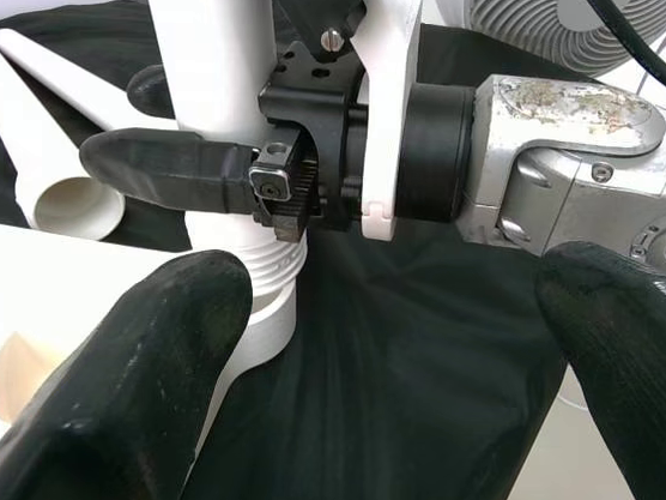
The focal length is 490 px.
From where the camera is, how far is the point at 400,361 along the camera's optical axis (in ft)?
0.83

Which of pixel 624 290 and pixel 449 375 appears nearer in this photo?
pixel 624 290

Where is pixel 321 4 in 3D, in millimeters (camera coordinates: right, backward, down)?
(-3, -116, -60)

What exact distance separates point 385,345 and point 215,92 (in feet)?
0.52

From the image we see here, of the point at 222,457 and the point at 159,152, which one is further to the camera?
the point at 222,457

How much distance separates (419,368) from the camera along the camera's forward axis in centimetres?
24.8

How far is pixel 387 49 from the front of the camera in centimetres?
13.3

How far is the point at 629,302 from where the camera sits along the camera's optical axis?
72mm

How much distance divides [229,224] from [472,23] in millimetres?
344

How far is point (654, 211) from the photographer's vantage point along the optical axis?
0.432 feet

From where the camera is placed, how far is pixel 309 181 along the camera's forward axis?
0.16m

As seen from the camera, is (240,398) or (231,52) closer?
(231,52)

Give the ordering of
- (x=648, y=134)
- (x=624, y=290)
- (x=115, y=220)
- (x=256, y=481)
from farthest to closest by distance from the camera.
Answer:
(x=115, y=220) → (x=256, y=481) → (x=648, y=134) → (x=624, y=290)

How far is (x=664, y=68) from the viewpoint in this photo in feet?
0.50

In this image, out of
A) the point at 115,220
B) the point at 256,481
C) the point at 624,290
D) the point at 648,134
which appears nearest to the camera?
the point at 624,290

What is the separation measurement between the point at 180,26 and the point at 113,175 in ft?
0.19

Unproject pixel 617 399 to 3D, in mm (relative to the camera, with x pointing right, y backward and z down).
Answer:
(45, -75, 23)

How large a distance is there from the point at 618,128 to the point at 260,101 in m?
0.11

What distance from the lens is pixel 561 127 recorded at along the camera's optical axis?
134mm

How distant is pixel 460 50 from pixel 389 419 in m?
0.37

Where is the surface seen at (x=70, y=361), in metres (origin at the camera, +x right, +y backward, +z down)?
(-0.035, -0.066, 0.015)

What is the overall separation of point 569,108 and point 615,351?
8.8 centimetres

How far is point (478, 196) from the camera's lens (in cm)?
14.9
